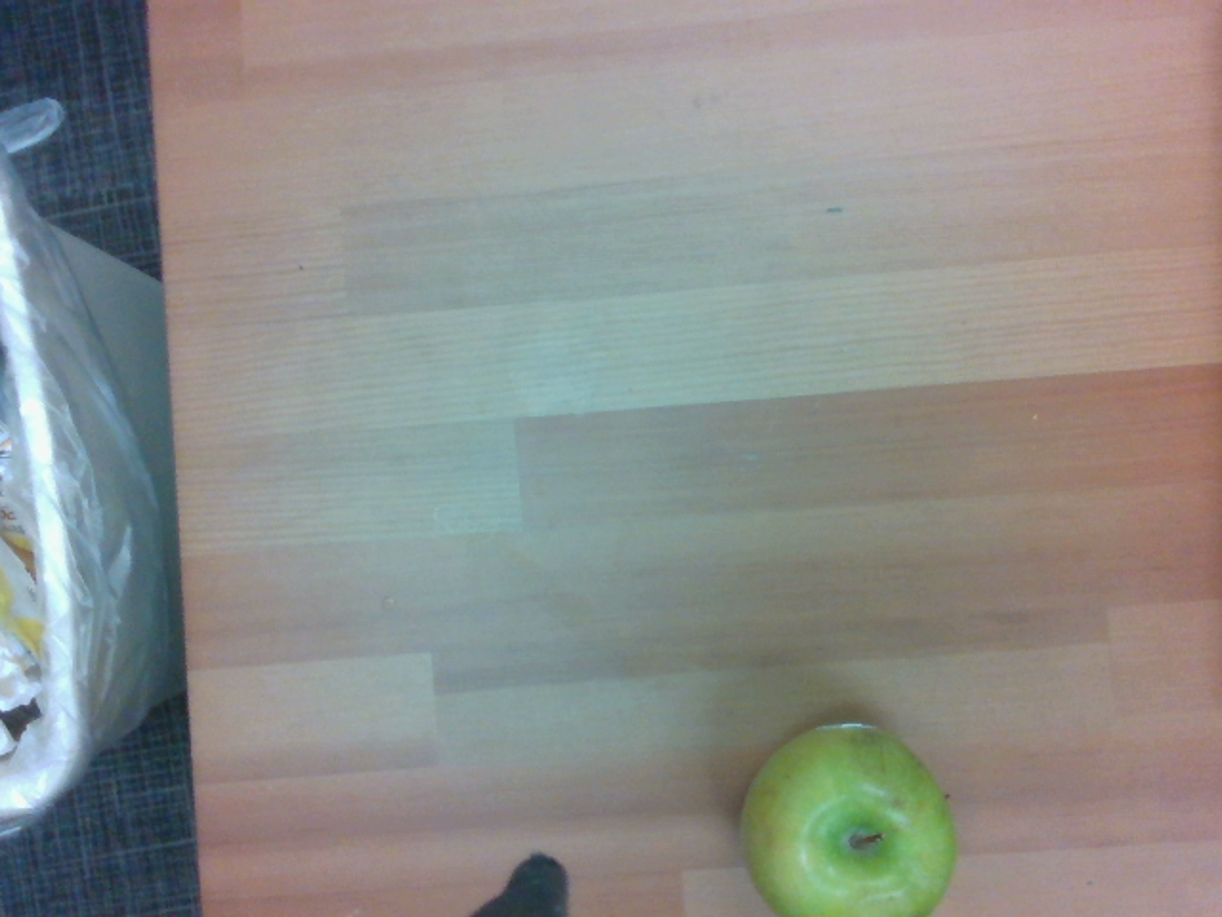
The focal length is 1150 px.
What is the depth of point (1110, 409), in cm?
42.1
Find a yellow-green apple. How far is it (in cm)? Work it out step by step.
Pixel: (850, 822)
Edges: (741, 819), (951, 819)
Size in the image = 951 - 741 = 210 px
Physical size ≈ 6.7 cm
Distance from the camera = focal length × physical size / size in the image = 1150 × 6.7 / 210 = 36.7 cm
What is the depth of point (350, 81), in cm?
43.7
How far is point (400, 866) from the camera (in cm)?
42.2
